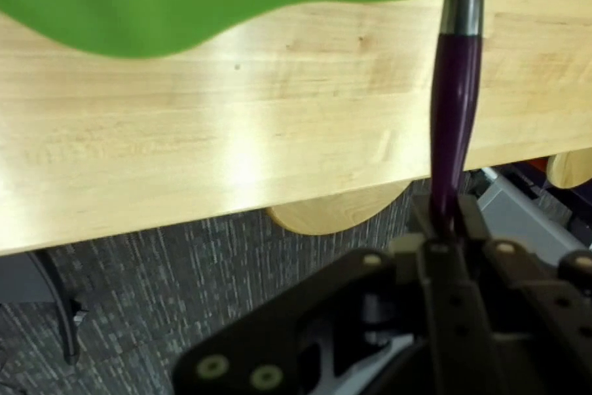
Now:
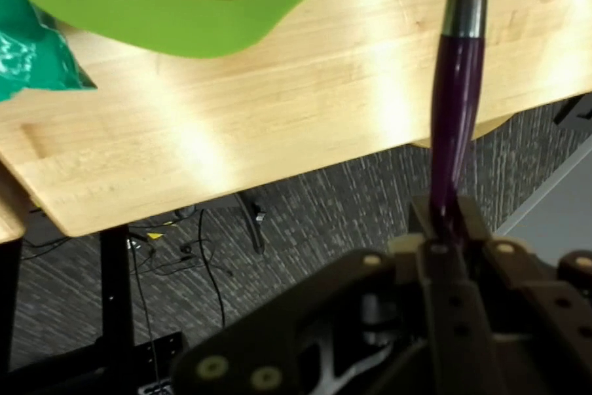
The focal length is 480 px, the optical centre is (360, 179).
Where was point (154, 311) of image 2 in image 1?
out of view
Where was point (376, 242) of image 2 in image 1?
hidden
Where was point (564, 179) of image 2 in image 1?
hidden
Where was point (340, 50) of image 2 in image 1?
[265, 51]
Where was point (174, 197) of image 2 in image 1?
out of view
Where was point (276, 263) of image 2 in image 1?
[91, 377]
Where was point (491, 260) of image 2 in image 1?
on the gripper
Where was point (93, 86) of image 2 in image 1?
out of view
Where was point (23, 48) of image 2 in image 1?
out of view
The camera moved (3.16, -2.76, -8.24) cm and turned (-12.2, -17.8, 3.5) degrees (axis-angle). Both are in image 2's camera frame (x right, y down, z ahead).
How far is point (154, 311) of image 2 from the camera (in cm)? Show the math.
Match in image 1: out of view, so can't triangulate
Depth ≈ 205.4 cm
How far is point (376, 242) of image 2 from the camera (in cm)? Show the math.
Match in image 1: hidden, so can't triangulate
Depth ≈ 235.6 cm
